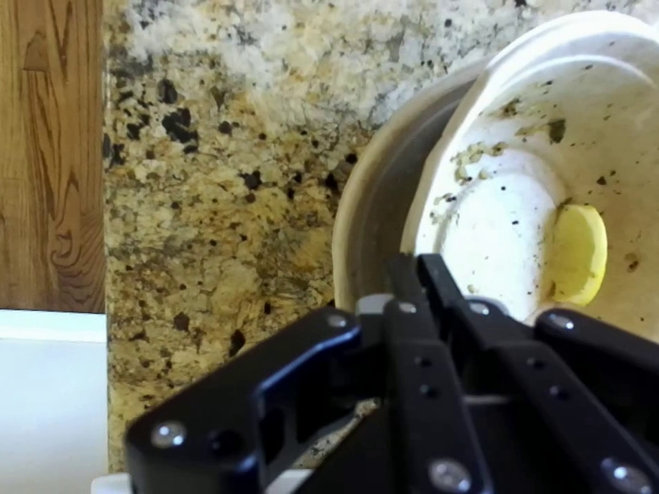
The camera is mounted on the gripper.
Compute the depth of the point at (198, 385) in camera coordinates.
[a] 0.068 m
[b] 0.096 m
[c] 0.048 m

b

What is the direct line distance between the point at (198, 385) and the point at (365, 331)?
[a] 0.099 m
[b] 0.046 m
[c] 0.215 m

b

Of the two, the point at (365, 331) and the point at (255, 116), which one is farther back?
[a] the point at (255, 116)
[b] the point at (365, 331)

a

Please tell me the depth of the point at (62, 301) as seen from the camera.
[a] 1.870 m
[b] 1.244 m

b

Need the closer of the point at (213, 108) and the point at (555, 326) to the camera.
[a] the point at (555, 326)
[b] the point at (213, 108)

a

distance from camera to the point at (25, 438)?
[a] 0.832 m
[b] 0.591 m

a

